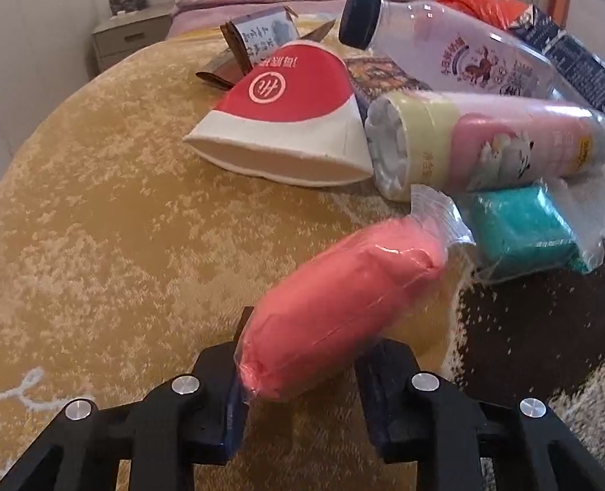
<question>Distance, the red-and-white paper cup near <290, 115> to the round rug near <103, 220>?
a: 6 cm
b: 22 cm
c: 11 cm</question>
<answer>c: 11 cm</answer>
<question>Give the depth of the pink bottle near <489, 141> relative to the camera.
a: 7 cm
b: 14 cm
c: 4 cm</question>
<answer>b: 14 cm</answer>
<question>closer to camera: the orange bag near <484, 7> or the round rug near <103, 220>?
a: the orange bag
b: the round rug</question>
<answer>b: the round rug</answer>
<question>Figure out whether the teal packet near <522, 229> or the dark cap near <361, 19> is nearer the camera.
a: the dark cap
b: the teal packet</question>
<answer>b: the teal packet</answer>
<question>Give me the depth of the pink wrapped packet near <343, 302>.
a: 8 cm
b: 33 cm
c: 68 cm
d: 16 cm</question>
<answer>a: 8 cm</answer>
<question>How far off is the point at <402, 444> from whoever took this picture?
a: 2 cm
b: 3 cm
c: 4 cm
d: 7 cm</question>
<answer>d: 7 cm</answer>
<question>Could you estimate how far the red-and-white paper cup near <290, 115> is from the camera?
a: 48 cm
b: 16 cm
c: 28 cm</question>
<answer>b: 16 cm</answer>
